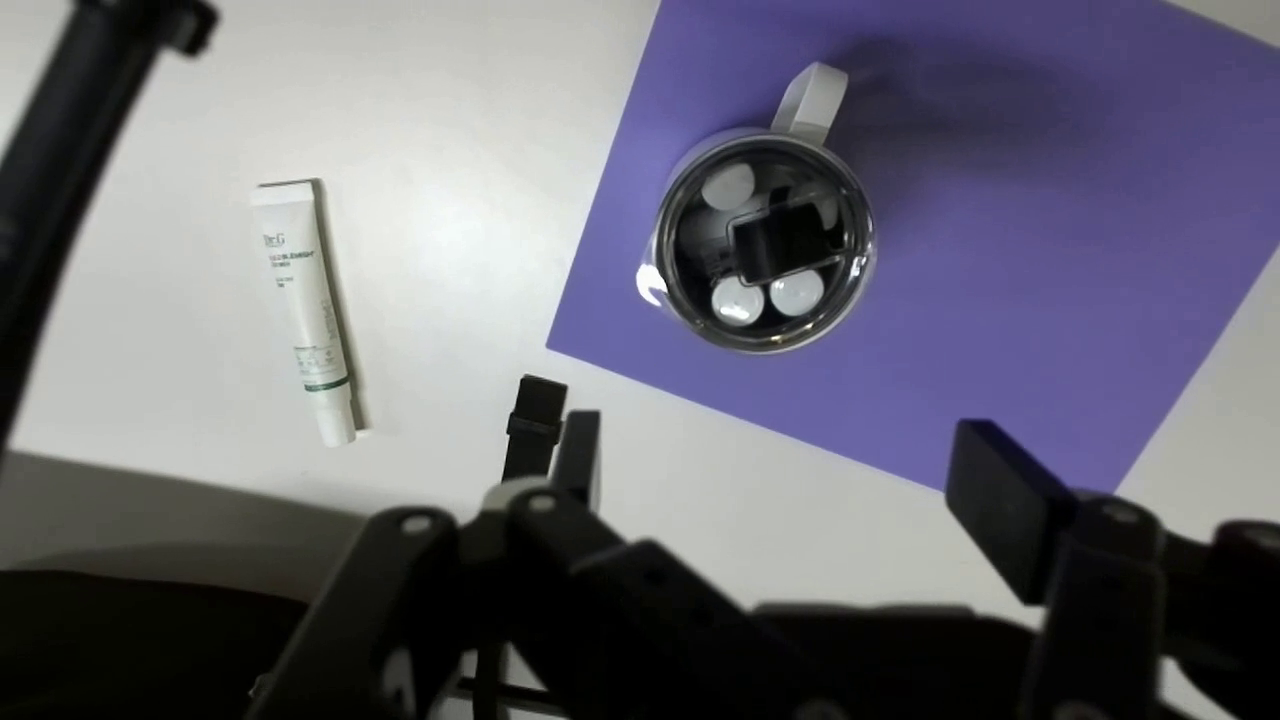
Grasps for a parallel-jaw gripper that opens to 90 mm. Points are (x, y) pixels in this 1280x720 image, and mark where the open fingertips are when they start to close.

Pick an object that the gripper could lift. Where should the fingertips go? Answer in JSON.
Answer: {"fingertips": [[280, 320], [356, 318]]}

